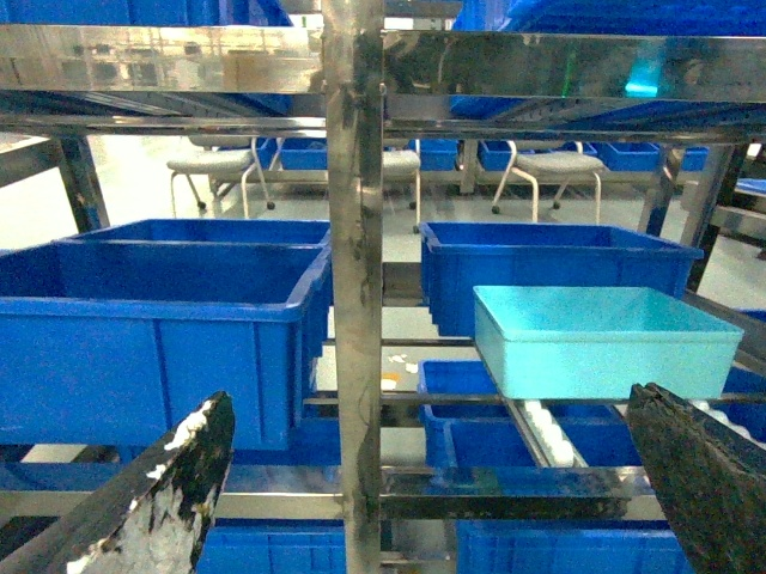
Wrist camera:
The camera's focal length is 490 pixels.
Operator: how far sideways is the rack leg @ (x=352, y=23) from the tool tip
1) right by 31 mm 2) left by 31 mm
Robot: 2
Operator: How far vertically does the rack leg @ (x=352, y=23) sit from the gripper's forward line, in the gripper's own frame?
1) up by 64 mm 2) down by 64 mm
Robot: 1
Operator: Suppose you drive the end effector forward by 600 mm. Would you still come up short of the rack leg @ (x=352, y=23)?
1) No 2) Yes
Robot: 1
